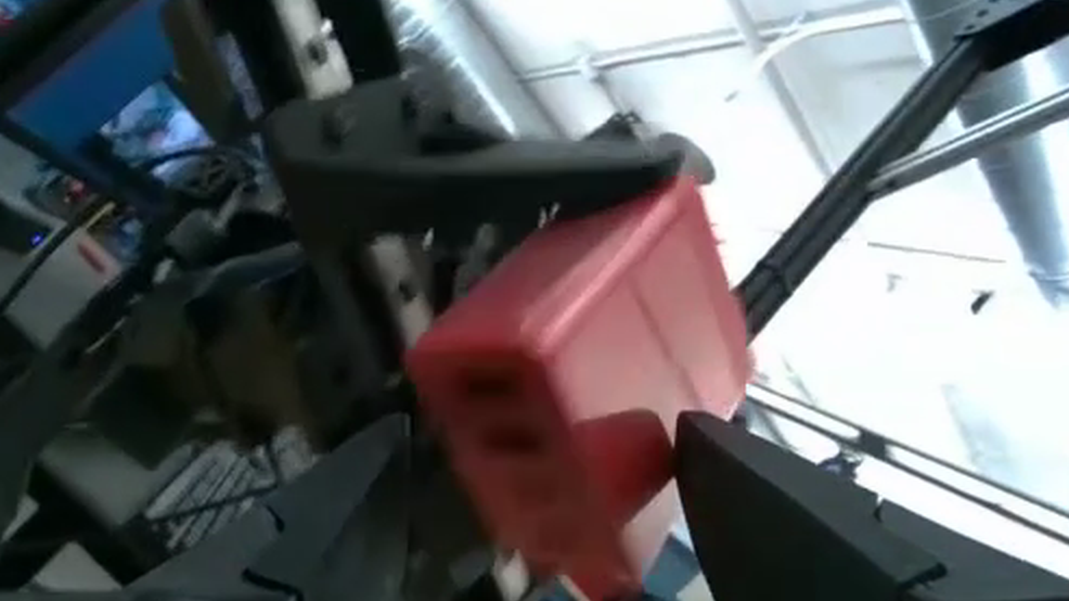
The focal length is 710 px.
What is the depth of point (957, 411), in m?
3.028
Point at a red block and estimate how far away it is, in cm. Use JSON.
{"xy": [590, 346], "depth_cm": 10.3}
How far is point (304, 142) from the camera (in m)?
0.143
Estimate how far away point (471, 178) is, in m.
0.129
